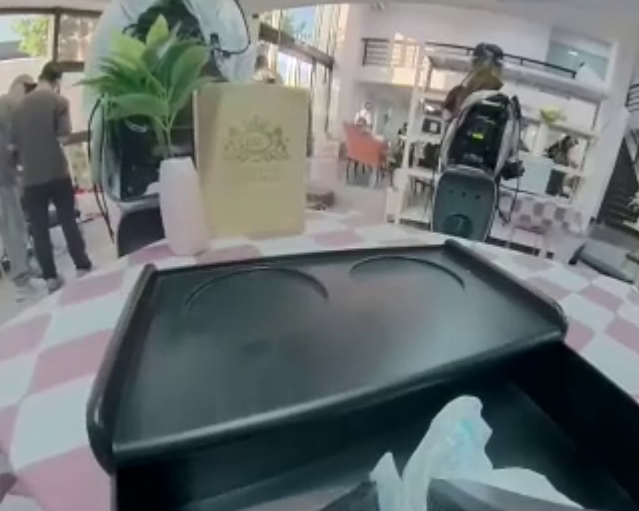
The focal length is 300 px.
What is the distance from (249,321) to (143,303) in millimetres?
64

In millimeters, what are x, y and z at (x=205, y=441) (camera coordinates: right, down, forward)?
(-45, 64, 98)

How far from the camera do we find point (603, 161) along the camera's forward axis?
2477mm

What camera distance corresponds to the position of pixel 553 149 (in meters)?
2.703

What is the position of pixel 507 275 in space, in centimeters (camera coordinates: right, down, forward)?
(13.7, 1.0, 19.4)

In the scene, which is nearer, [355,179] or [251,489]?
[251,489]

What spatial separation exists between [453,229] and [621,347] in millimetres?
1309

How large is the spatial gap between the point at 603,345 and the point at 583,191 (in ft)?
12.210

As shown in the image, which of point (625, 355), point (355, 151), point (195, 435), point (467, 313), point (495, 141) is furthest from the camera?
point (355, 151)

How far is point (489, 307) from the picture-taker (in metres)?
0.173

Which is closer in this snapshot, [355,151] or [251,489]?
[251,489]

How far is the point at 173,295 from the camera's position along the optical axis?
0.191 m

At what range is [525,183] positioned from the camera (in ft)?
5.521

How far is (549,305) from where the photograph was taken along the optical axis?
6.08 inches

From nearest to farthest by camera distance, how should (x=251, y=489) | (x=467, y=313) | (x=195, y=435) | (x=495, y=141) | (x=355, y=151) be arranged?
(x=195, y=435) < (x=251, y=489) < (x=467, y=313) < (x=495, y=141) < (x=355, y=151)

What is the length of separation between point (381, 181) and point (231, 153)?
3.847m

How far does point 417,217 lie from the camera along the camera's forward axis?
3.423 metres

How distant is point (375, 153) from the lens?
160.40 inches

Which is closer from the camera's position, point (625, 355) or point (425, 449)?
point (425, 449)

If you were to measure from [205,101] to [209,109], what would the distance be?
13 mm

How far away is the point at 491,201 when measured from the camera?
1.342 m

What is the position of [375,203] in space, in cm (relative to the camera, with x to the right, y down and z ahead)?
(71.2, -69.8, 398.9)

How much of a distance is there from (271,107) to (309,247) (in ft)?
0.702
